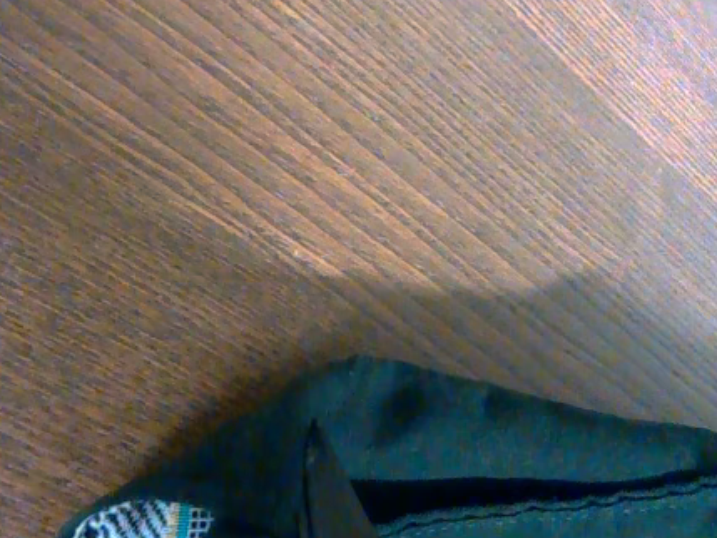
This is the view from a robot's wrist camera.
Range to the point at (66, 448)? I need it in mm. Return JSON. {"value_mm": 93}
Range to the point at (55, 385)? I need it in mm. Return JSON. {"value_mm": 94}
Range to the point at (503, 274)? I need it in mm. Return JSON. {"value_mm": 153}
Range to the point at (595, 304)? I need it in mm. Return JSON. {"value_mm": 171}
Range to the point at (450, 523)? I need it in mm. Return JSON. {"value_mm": 136}
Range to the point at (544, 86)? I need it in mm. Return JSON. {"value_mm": 171}
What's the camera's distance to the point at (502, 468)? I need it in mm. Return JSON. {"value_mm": 144}
